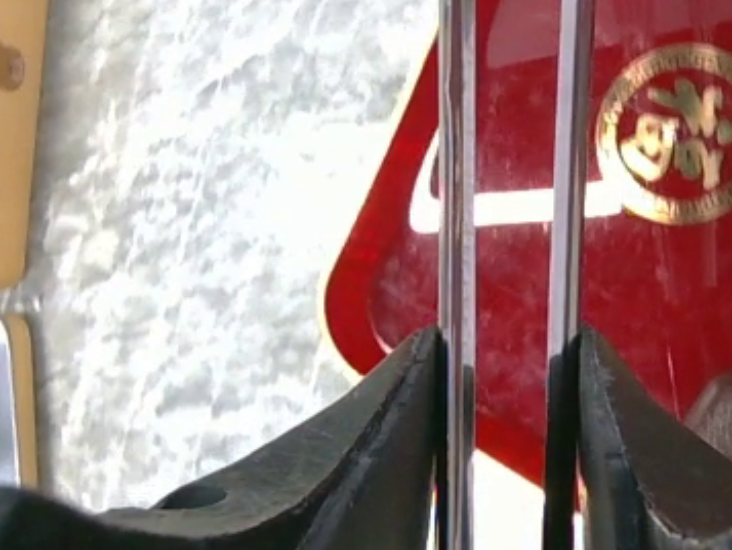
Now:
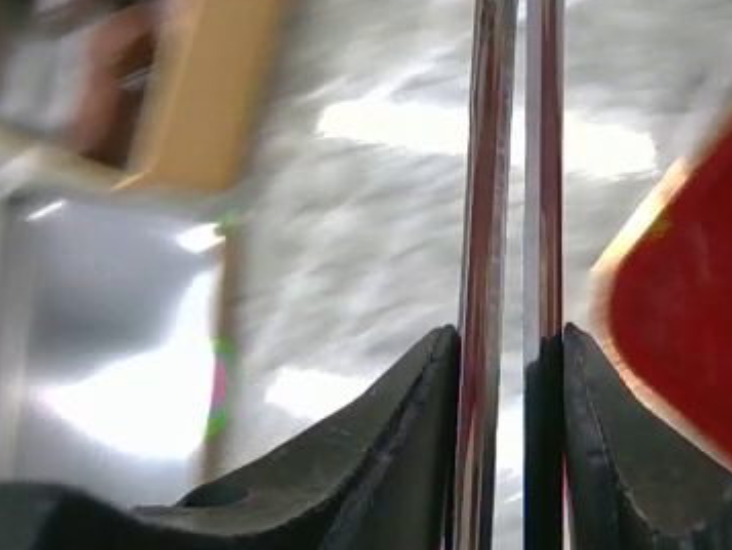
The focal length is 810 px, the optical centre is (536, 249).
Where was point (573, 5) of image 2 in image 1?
[273, 45]
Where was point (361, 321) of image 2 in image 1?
[151, 377]
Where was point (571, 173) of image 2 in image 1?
[301, 195]
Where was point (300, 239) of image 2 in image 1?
[89, 310]
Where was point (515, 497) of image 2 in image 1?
hidden
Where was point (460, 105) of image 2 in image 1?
[200, 155]
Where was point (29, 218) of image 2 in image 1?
out of view
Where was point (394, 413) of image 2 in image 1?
on the gripper
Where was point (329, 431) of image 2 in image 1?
on the gripper
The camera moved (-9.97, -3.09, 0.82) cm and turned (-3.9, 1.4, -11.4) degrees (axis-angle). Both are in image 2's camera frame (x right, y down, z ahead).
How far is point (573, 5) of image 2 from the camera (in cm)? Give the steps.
In image 1: (273, 45)
Lens distortion: small
With the camera's turn undone = (273, 45) rotated by (3.9, -1.4, 11.4) degrees = (298, -68)
Disparity in x = 298 - 573 = -275 px
Pixels from centre = 298 - 536 = -238 px
Depth = (focal length × move right - pixels from centre × move ahead) / disparity = (810 × (-9.97) - (-238) × 0.82) / (-275) = (-8075.7 - (-195.16)) / (-275) = -7880.54 / (-275) = 28.7 cm
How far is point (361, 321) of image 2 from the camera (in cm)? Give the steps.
In image 1: (151, 377)
Lens distortion: small
With the camera's turn undone = (151, 377) rotated by (3.9, -1.4, 11.4) degrees = (116, 242)
Disparity in x = 116 - 361 = -245 px
Pixels from centre = 116 - 536 = -420 px
Depth = (focal length × move right - pixels from centre × move ahead) / disparity = (810 × (-9.97) - (-420) × 0.82) / (-245) = (-8075.7 - (-344.4)) / (-245) = -7731.3 / (-245) = 31.6 cm
